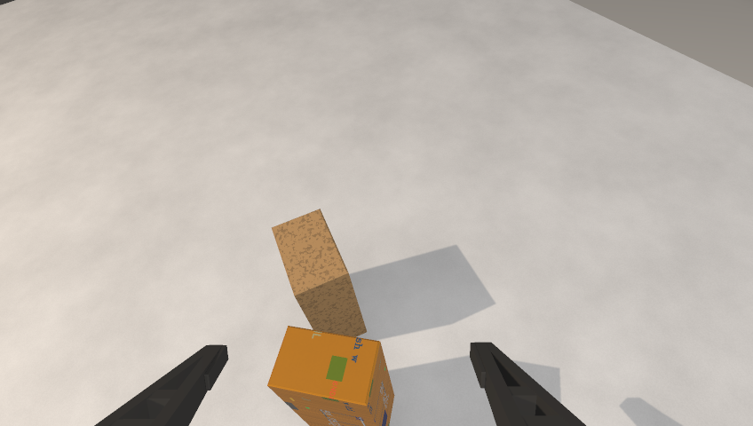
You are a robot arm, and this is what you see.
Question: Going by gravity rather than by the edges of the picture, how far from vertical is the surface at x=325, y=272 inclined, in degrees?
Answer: 90 degrees

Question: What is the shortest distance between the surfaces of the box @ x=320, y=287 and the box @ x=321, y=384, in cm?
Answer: 1.9 centimetres

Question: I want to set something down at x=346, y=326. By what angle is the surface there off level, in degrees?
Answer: 90 degrees

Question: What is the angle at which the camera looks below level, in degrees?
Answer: 52 degrees

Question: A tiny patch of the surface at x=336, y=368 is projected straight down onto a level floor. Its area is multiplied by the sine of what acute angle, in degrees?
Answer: 90 degrees

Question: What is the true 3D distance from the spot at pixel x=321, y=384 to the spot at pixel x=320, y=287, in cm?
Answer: 5.2 centimetres

